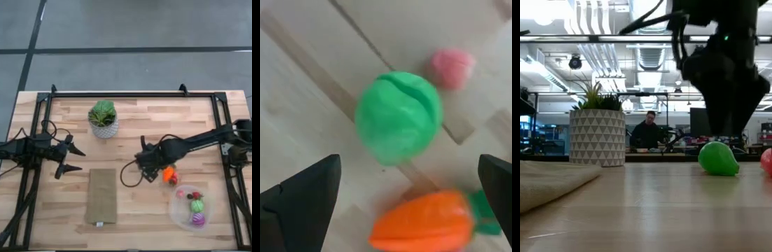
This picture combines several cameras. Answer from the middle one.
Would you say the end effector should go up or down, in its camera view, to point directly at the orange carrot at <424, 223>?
For the fingers to point right at the orange carrot at <424, 223>, the wrist-cam view says move down.
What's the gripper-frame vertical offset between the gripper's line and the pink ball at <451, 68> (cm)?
In the end effector frame, the vertical misalignment between the approach axis and the pink ball at <451, 68> is 4.1 centimeters up.
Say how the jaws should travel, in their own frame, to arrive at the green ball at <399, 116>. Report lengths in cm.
The TCP reaches the green ball at <399, 116> after a tool-frame translation of 0.9 centimeters left, 2.1 centimeters up and 1.2 centimeters forward.
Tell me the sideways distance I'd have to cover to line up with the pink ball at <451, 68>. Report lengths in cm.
The side-to-side move that centers the gripper on the pink ball at <451, 68> is 2.2 centimeters right.
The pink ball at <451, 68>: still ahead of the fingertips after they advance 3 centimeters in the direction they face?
Yes.
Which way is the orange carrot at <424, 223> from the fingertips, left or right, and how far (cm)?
The side offset from the fingertips to the orange carrot at <424, 223> works out to 0.7 centimeters right.
